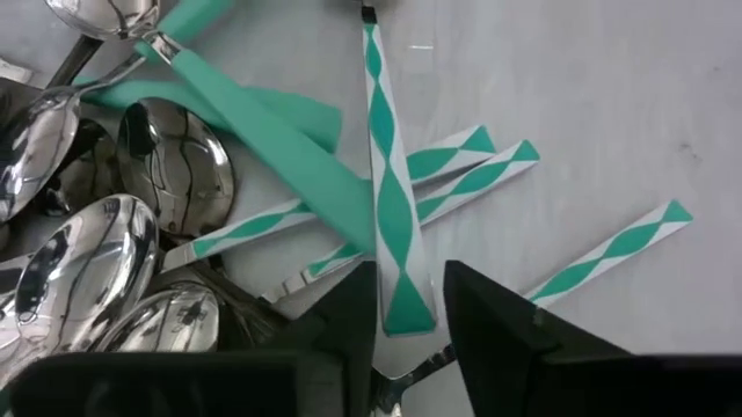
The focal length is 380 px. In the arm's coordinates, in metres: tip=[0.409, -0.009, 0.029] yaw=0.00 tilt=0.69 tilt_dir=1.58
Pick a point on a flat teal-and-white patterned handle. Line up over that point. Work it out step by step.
Flat teal-and-white patterned handle: at (390, 198)
Spot straight below the gripper: (409, 274)
Offset right in the image ≈ -0.005 m
Offset up in the image ≈ 0.022 m
Image right, in the arm's axes = (cos(yaw), sin(yaw)) = (cos(0.00), sin(0.00)) = (1.000, 0.000)
Image up, in the arm's axes = (-sin(yaw), cos(yaw)) = (0.000, 1.000)
Move = offset right * image right + offset up * image up = -0.005 * (1.000, 0.000) + 0.022 * (0.000, 1.000) = (-0.005, 0.022) m
Goal = tip + move = (0.409, -0.009) + (-0.005, 0.022) = (0.404, 0.013) m
Distance to move = sqrt((-0.005)^2 + 0.022^2) = 0.023 m
Already lined up (within 0.02 m)? 0.023 >= 0.02, so no
